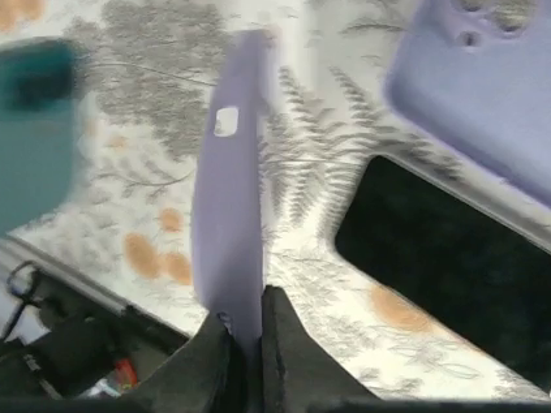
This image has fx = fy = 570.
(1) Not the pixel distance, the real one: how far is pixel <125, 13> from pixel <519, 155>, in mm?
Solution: 243 mm
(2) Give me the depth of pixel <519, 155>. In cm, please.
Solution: 24.4 cm
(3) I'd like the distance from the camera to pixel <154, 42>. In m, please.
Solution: 0.344 m
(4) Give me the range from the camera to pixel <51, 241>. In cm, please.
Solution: 51.3 cm
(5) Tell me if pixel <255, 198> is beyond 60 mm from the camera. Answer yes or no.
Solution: yes
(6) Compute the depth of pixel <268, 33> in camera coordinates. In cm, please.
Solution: 29.4 cm
